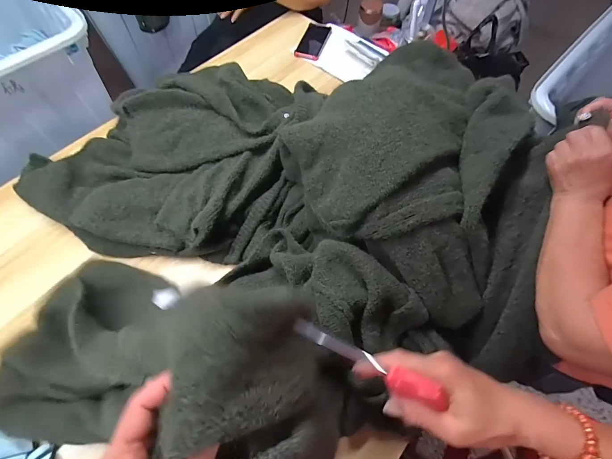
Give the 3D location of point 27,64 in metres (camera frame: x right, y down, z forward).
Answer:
(-0.803, -0.477, 0.892)

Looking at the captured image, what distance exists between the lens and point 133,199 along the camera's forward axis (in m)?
0.653

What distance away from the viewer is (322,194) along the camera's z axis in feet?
1.783

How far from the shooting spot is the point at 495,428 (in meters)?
0.262

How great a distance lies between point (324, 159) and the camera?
536 mm

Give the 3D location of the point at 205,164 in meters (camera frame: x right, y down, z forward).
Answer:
(-0.229, -0.147, 0.705)

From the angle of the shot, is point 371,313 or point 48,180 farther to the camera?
point 48,180

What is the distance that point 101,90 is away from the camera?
44.30 inches

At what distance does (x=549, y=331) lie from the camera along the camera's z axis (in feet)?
1.294

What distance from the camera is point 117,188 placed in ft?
2.197

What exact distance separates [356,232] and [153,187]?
46.0cm

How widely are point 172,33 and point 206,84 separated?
3.041 ft

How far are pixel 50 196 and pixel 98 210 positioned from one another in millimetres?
131

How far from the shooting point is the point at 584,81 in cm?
139.1

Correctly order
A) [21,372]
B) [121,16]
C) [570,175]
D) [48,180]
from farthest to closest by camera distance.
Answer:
1. [121,16]
2. [48,180]
3. [21,372]
4. [570,175]

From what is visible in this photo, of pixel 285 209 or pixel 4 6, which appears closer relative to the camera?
pixel 285 209

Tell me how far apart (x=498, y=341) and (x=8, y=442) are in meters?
0.793

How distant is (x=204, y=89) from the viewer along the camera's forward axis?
74.8 cm

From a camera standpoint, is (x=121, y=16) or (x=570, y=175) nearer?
(x=570, y=175)

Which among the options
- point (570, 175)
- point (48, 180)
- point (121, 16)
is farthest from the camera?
point (121, 16)

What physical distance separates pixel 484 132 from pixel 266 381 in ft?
1.614

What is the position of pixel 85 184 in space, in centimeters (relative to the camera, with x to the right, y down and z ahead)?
(-50.2, -10.2, 70.2)
